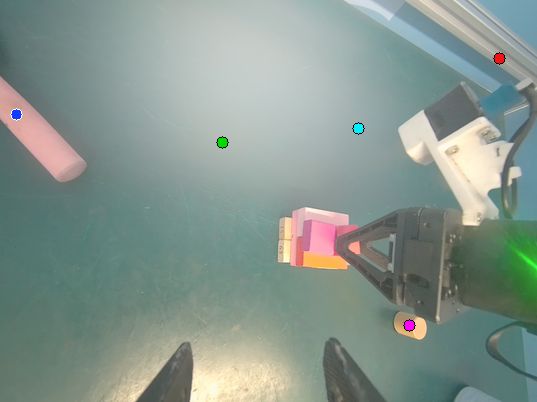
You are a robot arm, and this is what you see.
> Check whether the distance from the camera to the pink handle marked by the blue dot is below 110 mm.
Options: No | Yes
No
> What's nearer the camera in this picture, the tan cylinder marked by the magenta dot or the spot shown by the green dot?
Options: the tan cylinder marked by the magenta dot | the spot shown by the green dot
the spot shown by the green dot
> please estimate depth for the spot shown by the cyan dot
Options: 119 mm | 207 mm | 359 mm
359 mm
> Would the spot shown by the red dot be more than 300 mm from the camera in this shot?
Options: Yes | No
Yes
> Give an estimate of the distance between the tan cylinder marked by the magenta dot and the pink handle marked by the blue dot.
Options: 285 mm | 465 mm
465 mm
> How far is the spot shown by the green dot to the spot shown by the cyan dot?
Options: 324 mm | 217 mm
217 mm
